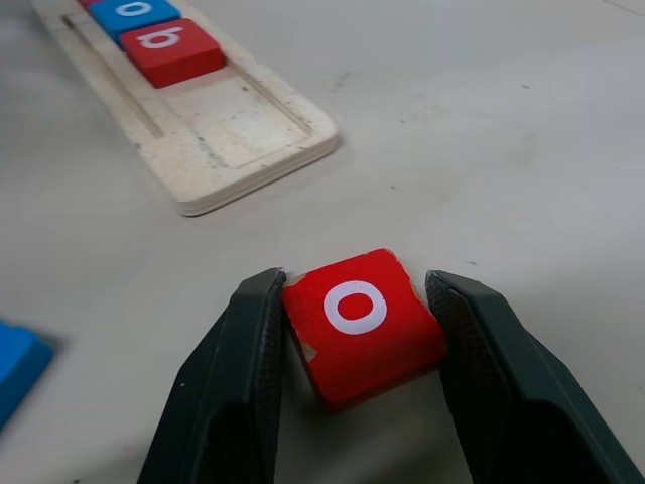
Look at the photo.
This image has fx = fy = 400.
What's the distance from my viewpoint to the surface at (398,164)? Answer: It's roughly 5.2 in from the lens.
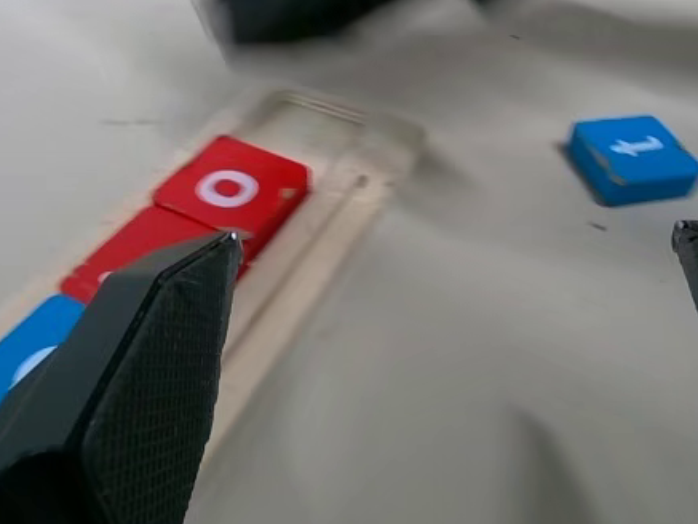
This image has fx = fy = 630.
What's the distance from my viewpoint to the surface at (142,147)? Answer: It's roughly 7.3 in from the lens.
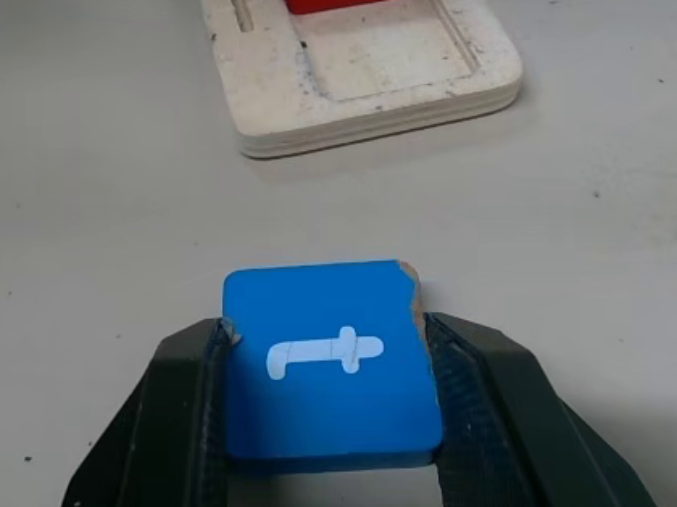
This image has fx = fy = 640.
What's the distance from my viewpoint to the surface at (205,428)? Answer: It's roughly 2.6 in from the lens.
